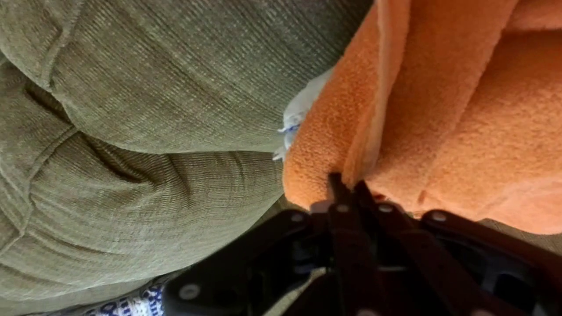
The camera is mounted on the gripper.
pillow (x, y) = 199,76
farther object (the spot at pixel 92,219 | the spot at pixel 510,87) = The spot at pixel 92,219.
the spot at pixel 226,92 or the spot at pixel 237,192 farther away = The spot at pixel 237,192.
